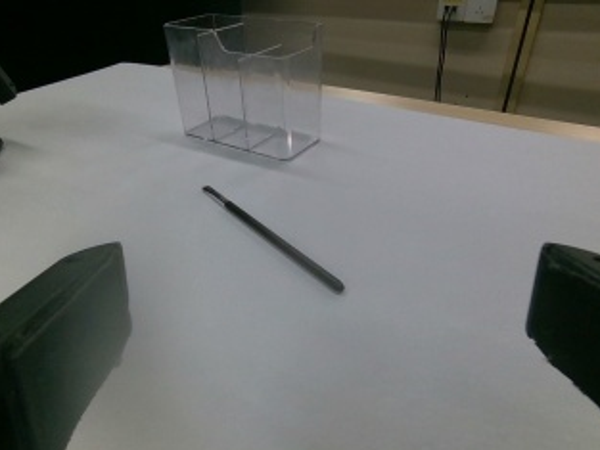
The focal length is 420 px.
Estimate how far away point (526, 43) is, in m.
1.26
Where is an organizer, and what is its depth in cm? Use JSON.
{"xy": [244, 58], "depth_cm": 31.8}
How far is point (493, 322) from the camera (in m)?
0.20
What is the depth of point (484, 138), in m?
0.38
